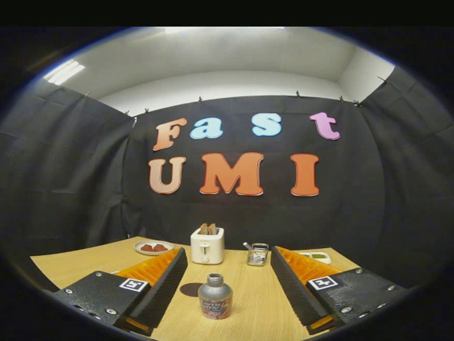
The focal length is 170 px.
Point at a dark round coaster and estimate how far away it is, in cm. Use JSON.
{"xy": [191, 289], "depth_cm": 44.6}
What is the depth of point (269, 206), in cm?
91.6
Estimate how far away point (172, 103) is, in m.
1.345
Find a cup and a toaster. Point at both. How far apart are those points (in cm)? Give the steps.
Cup: pixel (257, 254), depth ~ 66.2 cm
Toaster: pixel (207, 246), depth ~ 66.1 cm
Offset in the image plane ~ 21.6 cm
Depth offset = 66.2 - 66.1 = 0.1 cm
Total distance = sqrt(offset in the image plane**2 + depth offset**2) = sqrt(21.6**2 + 0.1**2) = 21.6 cm
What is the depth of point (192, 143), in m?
1.048
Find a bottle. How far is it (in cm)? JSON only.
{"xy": [215, 297], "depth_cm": 28.1}
